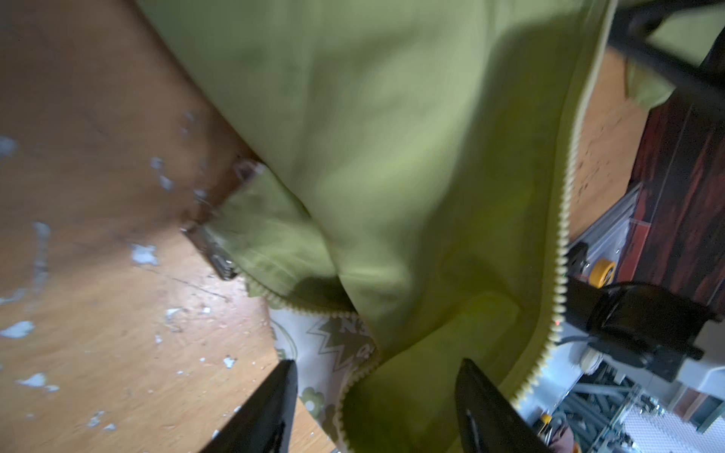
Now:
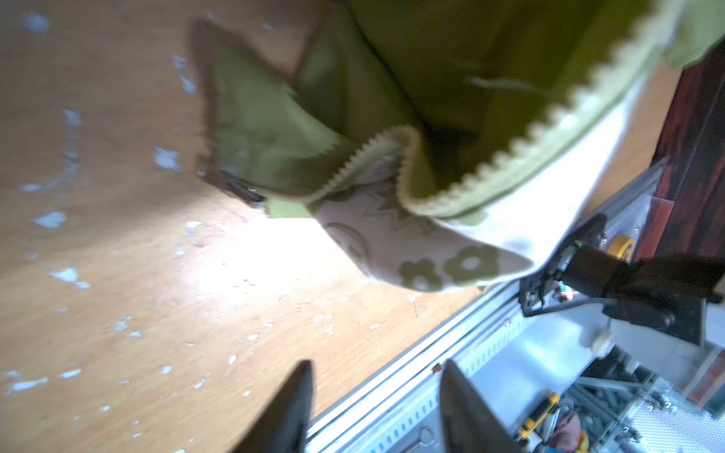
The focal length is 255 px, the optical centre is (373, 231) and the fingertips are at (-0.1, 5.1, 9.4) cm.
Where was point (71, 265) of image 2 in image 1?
[40, 371]
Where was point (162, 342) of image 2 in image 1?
[139, 430]
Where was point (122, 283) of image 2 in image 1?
[95, 380]
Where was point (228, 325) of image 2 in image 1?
[211, 402]
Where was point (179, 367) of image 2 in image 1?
[157, 451]
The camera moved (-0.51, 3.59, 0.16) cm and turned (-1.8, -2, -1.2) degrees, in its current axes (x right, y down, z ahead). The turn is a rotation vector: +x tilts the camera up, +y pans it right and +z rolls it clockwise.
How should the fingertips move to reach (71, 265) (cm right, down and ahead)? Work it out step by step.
Same point in image 1: (40, 371)
Lens distortion: small, but non-square pixels can throw off triangulation
Depth ≈ 11.7 cm
Right of the camera = (x - centre x) * depth / focal length = (71 - 373) * 11.7 / 255 = -13.9 cm
Down from the camera = (y - centre y) * depth / focal length = (265 - 231) * 11.7 / 255 = 1.6 cm
Offset = (right, down, depth) - fingertips = (-13.9, 1.6, 11.7) - (-0.1, 5.1, 9.4) = (-13.8, -3.5, 2.3) cm
Between the fingers? no
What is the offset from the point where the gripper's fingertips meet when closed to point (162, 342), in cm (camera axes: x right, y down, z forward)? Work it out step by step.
Same point in image 1: (139, 430)
Lens distortion: small, but non-square pixels can throw off triangulation
Depth ≈ 14.8 cm
Right of the camera ≈ -12.4 cm
Down from the camera ≈ 6.1 cm
Offset = (right, down, depth) - fingertips = (-12.4, 6.1, 14.8) - (-0.1, 5.1, 9.4) = (-12.3, 1.0, 5.4) cm
Between the fingers? no
